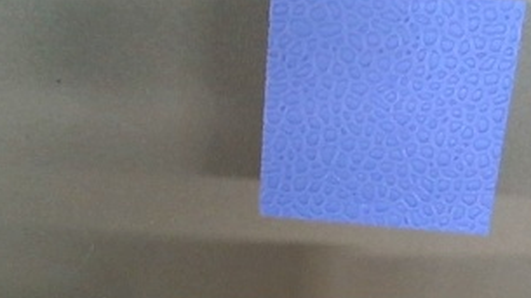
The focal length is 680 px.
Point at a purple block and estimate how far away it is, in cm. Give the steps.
Position in the image: (389, 79)
Endpoints: (267, 95), (506, 117)
Span in the image = √((506 − 267)² + (117 − 95)²) = 240 px
Real span ≈ 5.9 cm
Depth = focal length × real span ÷ span in the image = 680 × 5.9 ÷ 240 = 16.7 cm
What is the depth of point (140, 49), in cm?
22.3
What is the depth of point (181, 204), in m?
0.240
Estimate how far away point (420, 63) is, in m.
0.162
